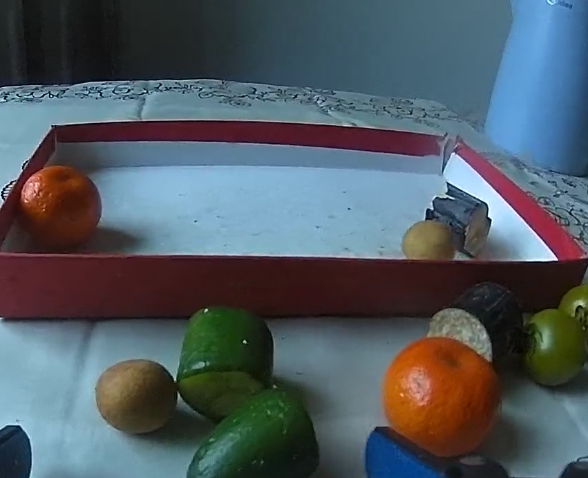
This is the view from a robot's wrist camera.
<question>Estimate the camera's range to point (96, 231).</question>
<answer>Point (96, 231) sits 271 millimeters from the camera.</answer>
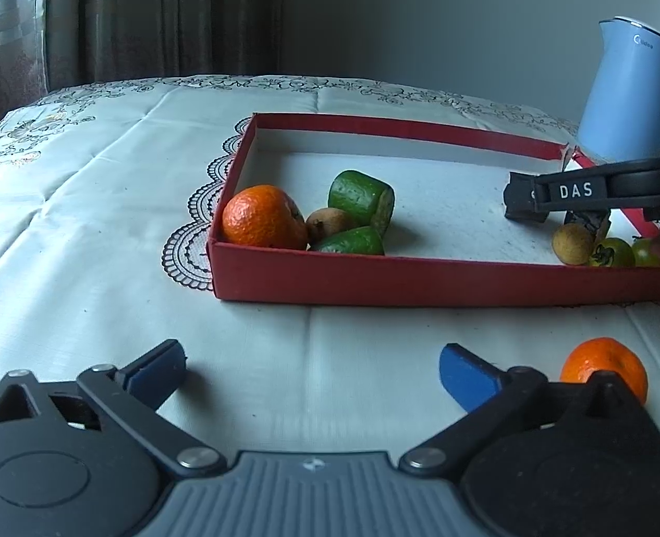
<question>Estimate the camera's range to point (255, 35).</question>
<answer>Point (255, 35) sits 1088 millimeters from the camera.</answer>
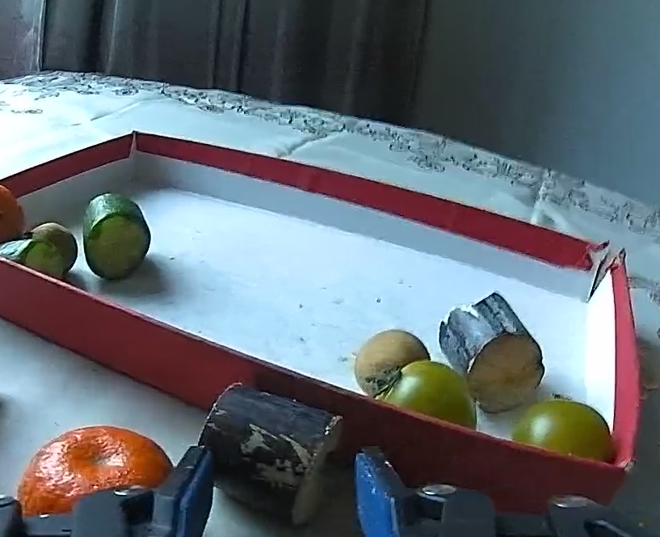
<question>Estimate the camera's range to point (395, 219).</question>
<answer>Point (395, 219) sits 352 millimeters from the camera.</answer>
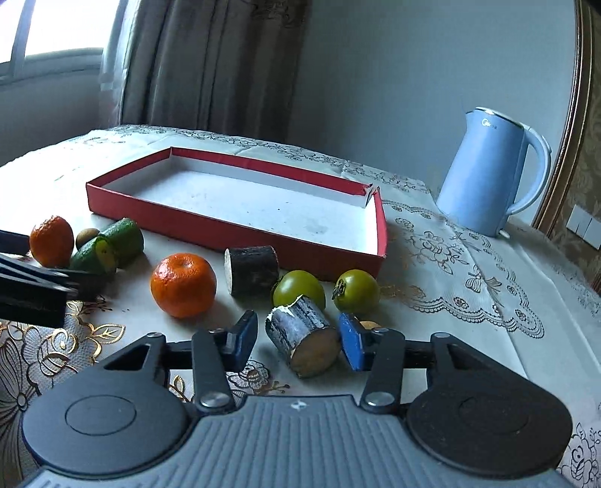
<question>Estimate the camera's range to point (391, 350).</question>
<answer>Point (391, 350) sits 80 millimeters from the camera.</answer>
